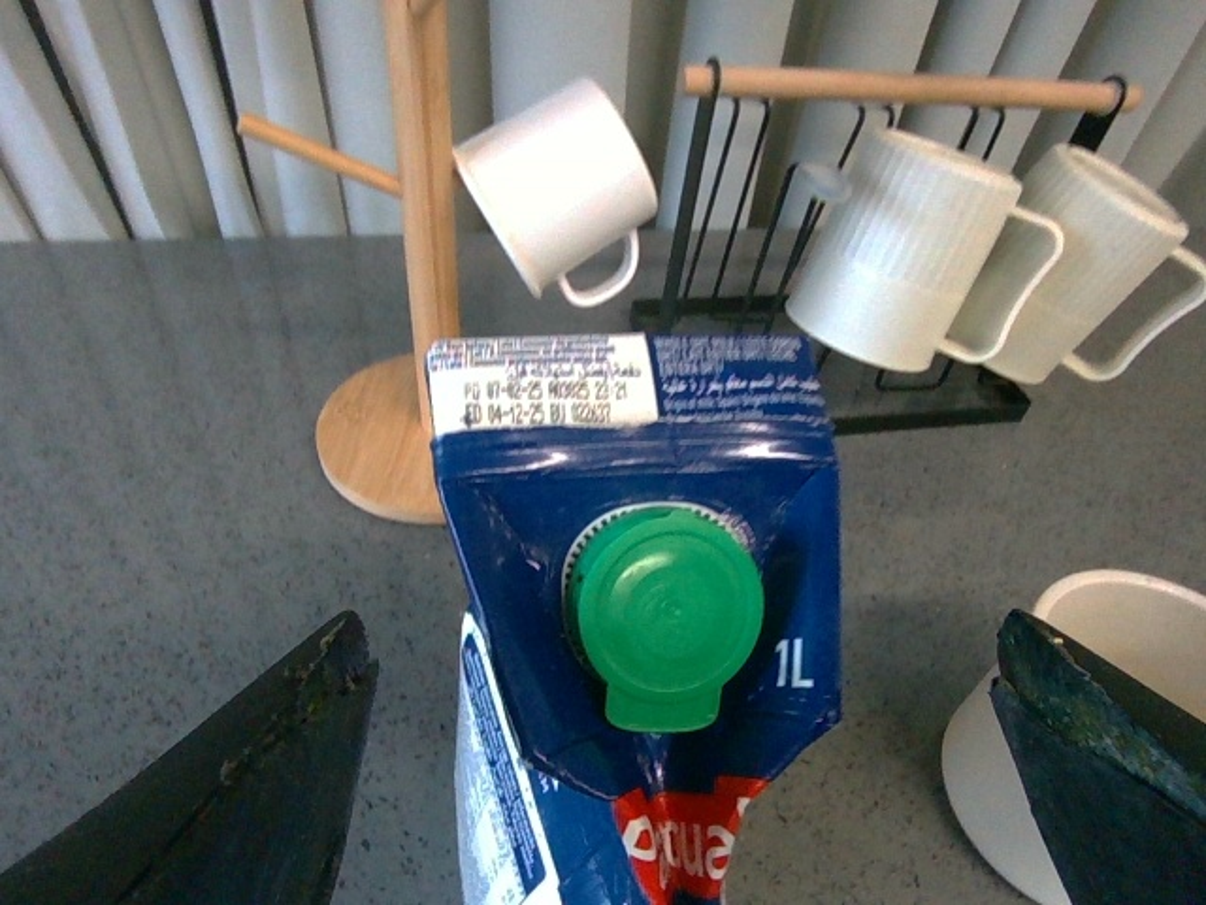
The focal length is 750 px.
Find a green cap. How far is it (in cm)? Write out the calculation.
Position in the image: (664, 611)
Edges: (628, 511), (714, 718)
Apparent span = √((714 − 628)² + (718 − 511)²) = 224 px
Actual span ≈ 3.4 cm
Distance from the camera = focal length × actual span ÷ apparent span = 750 × 3.4 ÷ 224 = 11.4 cm
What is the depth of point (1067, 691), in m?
0.083
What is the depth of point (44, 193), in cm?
48.9
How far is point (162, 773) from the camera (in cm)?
7.0
